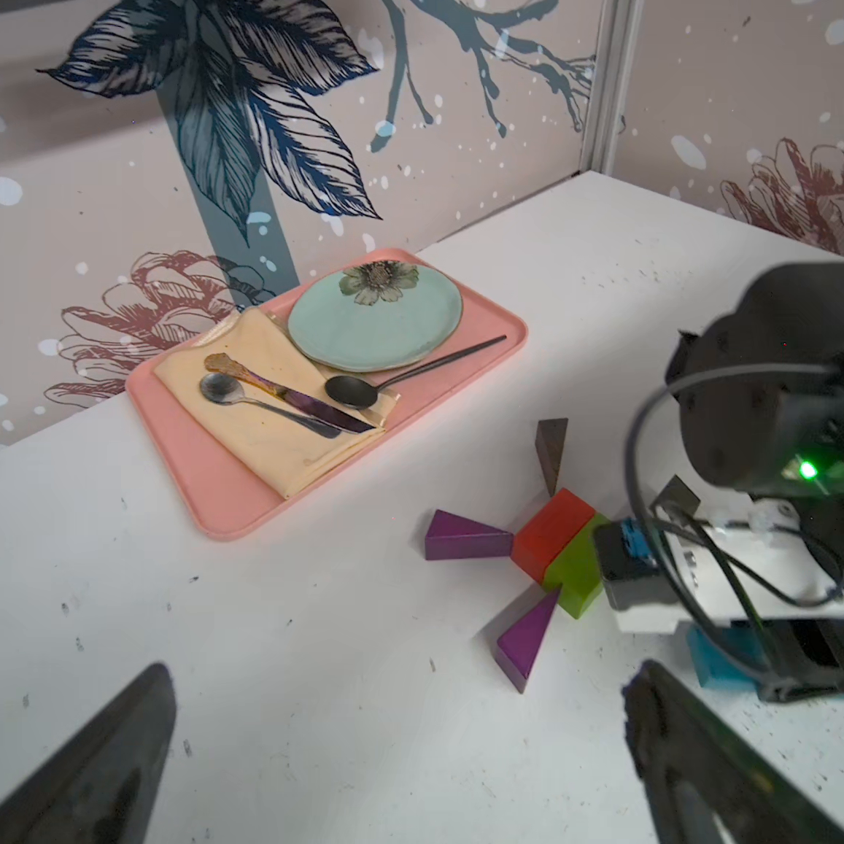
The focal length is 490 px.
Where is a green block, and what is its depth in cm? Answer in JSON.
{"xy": [573, 572], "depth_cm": 32.9}
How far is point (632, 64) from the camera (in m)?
0.751
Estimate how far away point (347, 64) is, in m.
0.554
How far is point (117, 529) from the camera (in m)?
0.419
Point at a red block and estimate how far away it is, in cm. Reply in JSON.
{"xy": [564, 517], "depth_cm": 35.7}
